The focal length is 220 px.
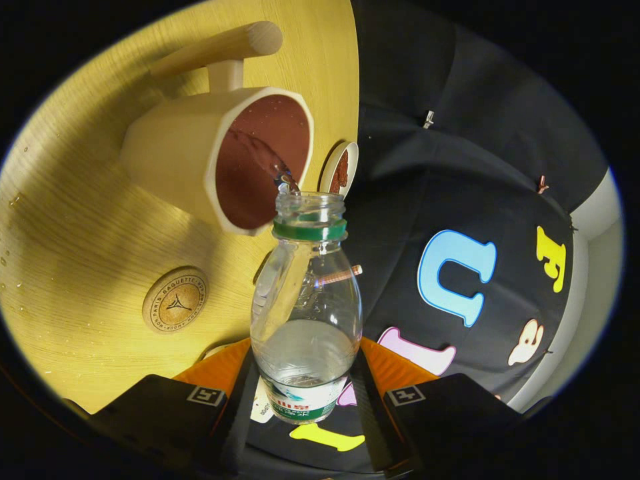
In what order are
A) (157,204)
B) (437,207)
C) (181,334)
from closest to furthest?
(157,204) → (181,334) → (437,207)

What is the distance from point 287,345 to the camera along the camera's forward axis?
0.296ft

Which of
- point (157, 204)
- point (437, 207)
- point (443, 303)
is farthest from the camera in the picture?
point (437, 207)

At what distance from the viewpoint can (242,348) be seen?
11.5 cm

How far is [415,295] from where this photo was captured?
23.47 inches

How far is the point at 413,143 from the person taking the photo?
2.578ft

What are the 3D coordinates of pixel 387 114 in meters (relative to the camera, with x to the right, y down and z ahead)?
(0.300, -0.624, 0.764)

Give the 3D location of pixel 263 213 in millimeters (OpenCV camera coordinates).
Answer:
(-31, -17, 116)

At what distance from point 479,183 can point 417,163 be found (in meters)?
0.300

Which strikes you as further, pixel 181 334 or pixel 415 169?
pixel 415 169

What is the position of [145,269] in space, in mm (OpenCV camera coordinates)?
(-157, 29, 150)

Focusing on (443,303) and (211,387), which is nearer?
(211,387)

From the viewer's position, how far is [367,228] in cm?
69.0

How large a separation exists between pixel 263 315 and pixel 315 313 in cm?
2.5

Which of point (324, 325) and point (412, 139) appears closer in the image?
point (324, 325)

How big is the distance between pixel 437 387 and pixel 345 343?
0.053 metres

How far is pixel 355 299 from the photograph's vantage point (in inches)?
3.99

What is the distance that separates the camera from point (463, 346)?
522 millimetres

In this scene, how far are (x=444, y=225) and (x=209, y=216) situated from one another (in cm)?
76.1

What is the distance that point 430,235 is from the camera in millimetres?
662

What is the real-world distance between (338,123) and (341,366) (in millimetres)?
515

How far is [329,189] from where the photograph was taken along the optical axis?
1.565 ft

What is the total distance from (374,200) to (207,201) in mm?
713
